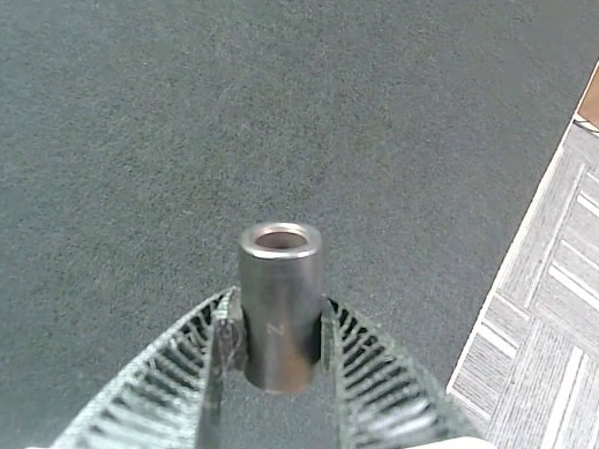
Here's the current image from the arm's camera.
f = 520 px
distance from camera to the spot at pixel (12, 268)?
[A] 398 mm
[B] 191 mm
[B]
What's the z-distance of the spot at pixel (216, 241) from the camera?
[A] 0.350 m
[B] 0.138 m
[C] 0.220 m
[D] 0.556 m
[C]
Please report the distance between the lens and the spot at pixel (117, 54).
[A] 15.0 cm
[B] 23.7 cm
[B]
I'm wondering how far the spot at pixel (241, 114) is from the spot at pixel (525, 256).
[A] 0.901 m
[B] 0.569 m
[A]
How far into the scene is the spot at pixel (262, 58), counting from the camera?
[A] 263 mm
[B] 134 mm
[A]
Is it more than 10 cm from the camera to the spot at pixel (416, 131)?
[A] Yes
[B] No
[A]
